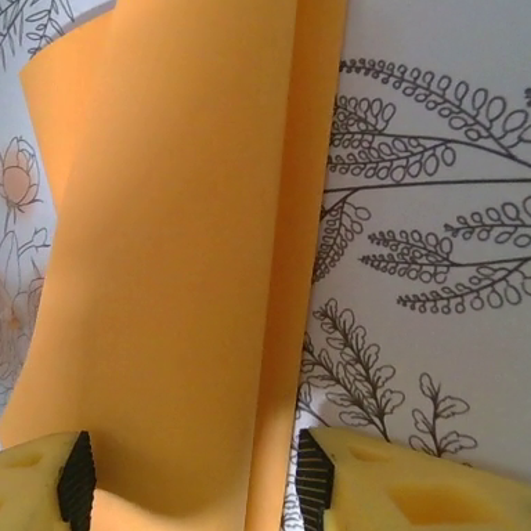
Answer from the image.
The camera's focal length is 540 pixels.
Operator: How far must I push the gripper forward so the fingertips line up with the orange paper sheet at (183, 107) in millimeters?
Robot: around 13 mm
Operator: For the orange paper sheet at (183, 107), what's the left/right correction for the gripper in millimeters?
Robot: left: 2 mm
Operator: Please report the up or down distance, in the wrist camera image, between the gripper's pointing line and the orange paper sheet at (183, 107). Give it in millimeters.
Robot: up: 57 mm
